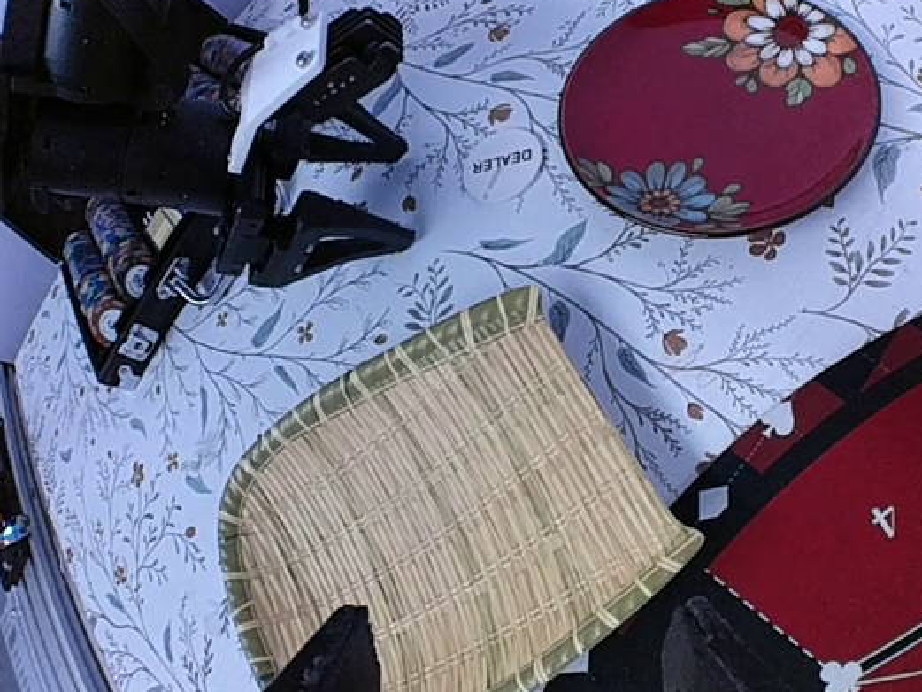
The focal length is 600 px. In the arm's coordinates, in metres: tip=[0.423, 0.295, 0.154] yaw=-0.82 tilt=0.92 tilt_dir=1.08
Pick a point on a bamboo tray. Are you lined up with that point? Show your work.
Bamboo tray: pixel (457, 522)
Spot straight below the gripper: (649, 597)
Gap right in the image ≈ -0.086 m
Gap up in the image ≈ 0.034 m
Image right, in the arm's axes = (cos(yaw), sin(yaw)) = (cos(-0.82), sin(-0.82)) = (0.682, -0.731)
Image up, in the arm's axes = (-sin(yaw), cos(yaw)) = (0.731, 0.682)
Move = gap right * image right + gap up * image up = -0.086 * (0.682, -0.731) + 0.034 * (0.731, 0.682) = (-0.034, 0.086) m
Target = tip + move = (0.423, 0.295) + (-0.034, 0.086) = (0.389, 0.381) m
Length of the move = sqrt((-0.034)^2 + 0.086^2) = 0.092 m
Lined up (within 0.02 m)? 0.092 >= 0.02, so no
